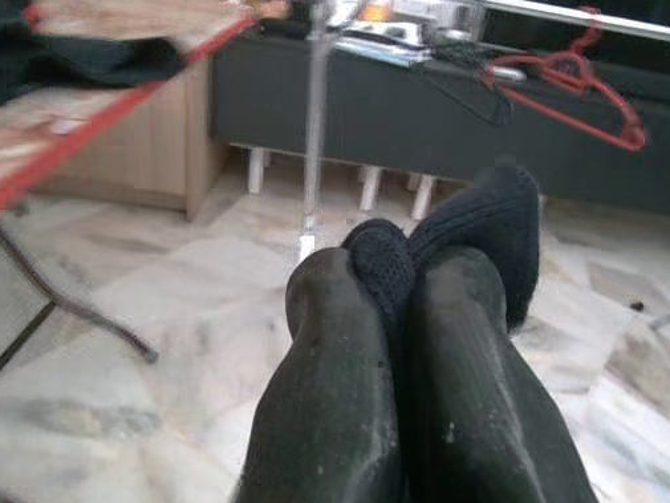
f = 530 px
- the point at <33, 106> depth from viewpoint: 0.42 m
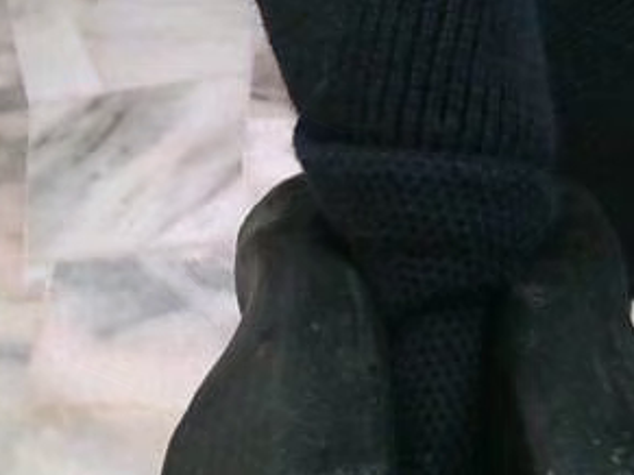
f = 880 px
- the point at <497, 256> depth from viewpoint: 0.07 m
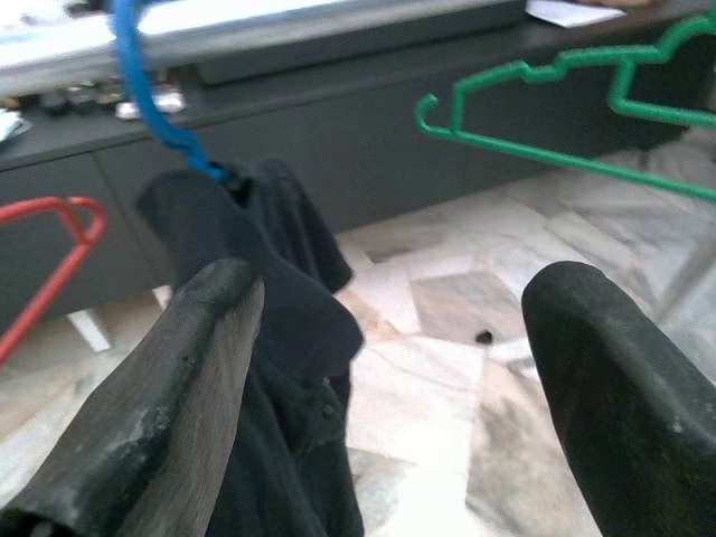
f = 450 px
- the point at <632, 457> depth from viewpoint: 0.06 m
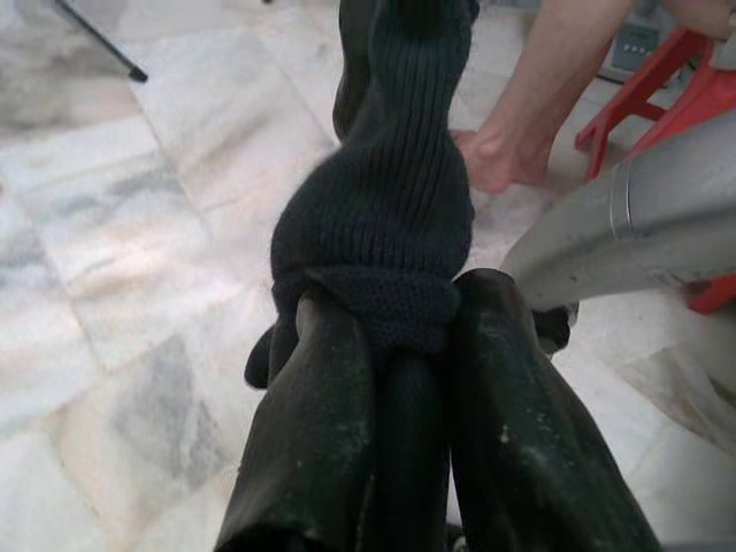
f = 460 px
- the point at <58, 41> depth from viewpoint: 1.03 m
